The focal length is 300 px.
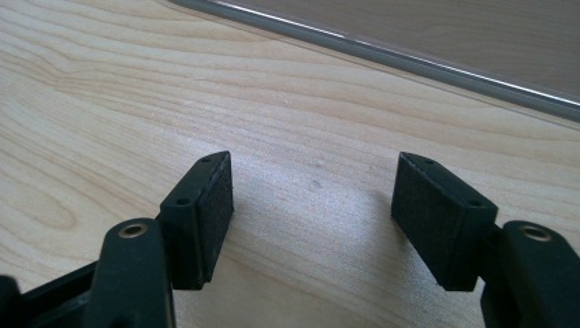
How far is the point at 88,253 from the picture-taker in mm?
99

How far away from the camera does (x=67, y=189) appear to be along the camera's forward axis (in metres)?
0.110

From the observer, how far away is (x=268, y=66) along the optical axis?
14.1 cm

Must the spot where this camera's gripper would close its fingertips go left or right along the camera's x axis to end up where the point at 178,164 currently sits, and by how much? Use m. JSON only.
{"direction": "left", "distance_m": 0.052}

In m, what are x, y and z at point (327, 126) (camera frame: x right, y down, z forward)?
(0.016, -0.016, 0.124)

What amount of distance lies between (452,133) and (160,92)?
12.7cm

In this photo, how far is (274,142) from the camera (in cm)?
12.0

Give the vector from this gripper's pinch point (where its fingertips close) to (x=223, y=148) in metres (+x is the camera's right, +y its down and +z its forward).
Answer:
(-0.035, -0.013, 0.007)

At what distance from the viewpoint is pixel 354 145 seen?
119 mm

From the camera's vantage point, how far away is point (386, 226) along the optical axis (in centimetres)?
10.3

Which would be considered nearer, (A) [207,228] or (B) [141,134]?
(A) [207,228]

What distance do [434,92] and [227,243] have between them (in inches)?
4.31

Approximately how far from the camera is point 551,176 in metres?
0.112

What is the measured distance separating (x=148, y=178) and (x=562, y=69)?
18.9 centimetres

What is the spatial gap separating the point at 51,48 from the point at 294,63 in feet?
0.402

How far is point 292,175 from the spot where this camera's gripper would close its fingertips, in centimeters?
0.8

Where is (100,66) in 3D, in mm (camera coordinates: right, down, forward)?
(-91, -47, 142)

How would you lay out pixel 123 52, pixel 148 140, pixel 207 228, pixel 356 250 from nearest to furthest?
pixel 207 228, pixel 356 250, pixel 148 140, pixel 123 52

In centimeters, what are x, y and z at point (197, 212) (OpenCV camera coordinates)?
(-2.0, 1.0, 6.3)

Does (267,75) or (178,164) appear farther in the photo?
(267,75)

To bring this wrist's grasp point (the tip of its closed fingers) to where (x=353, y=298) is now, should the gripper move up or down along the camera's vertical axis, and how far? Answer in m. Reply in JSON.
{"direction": "down", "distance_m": 0.035}

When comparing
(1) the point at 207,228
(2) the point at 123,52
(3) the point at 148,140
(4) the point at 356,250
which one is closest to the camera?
(1) the point at 207,228

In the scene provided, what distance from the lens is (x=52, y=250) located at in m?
0.099

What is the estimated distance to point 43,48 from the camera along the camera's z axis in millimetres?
148

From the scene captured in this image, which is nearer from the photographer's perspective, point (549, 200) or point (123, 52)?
point (549, 200)

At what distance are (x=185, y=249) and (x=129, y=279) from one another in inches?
0.61

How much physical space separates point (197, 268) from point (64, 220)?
71mm
